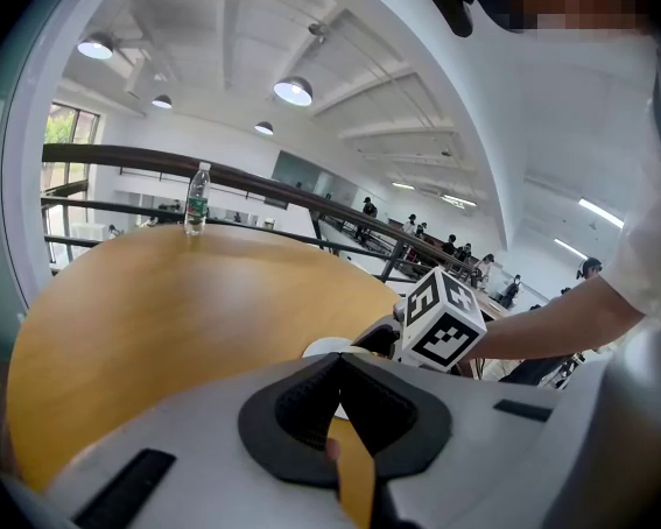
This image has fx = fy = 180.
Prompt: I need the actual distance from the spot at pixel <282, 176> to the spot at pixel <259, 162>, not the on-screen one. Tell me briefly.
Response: 0.91 m or so.

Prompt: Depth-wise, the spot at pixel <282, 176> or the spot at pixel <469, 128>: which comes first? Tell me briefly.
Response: The spot at pixel <469, 128>, it seems.

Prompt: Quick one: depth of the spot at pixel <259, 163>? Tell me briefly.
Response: About 5.09 m from the camera.

